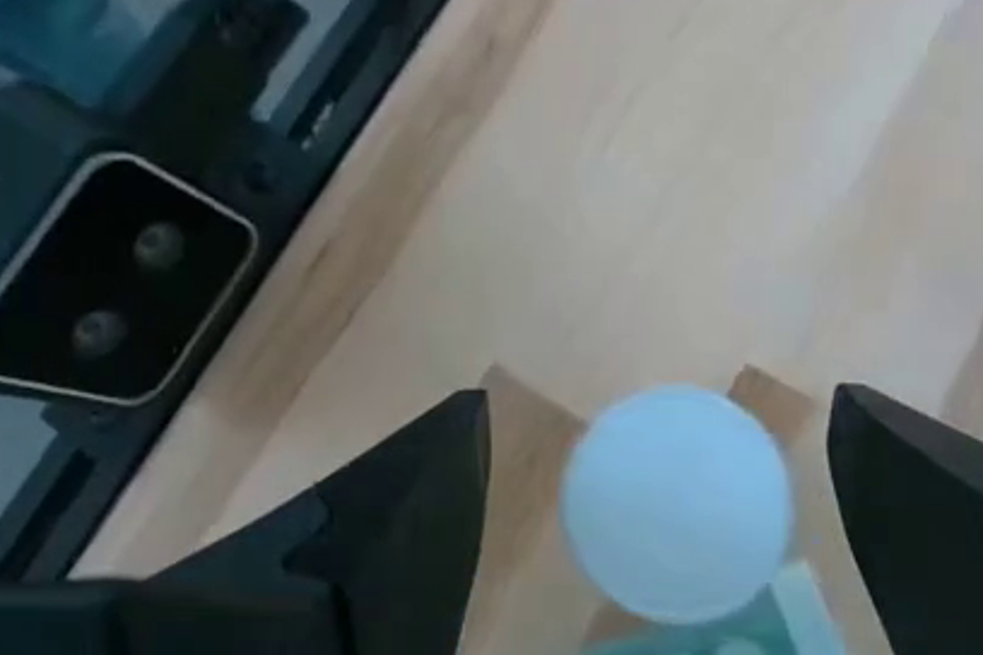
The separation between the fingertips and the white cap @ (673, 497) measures 23 millimetres.
